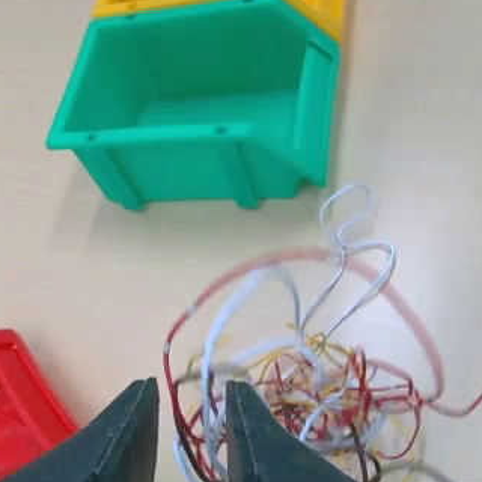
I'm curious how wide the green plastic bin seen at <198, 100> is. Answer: roughly 18.4 cm
